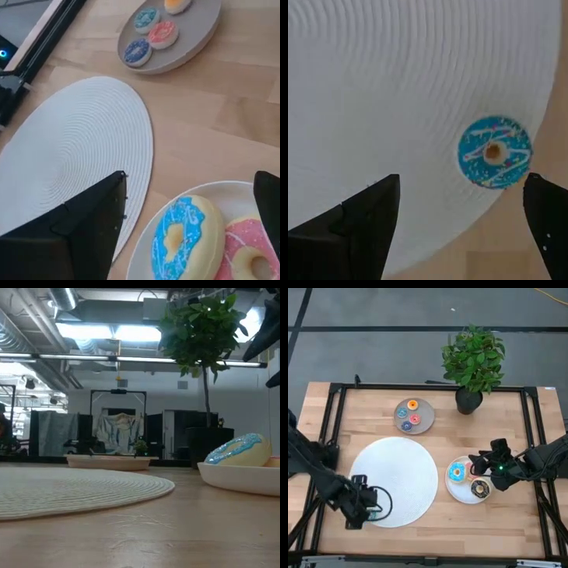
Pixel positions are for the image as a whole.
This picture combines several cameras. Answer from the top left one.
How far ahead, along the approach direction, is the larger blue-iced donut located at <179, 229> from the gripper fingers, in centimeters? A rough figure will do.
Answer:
8 centimeters.
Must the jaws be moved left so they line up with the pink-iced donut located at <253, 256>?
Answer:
No.
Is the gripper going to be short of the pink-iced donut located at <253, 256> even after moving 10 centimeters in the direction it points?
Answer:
No.
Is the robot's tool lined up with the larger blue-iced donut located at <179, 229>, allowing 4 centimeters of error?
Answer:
No.
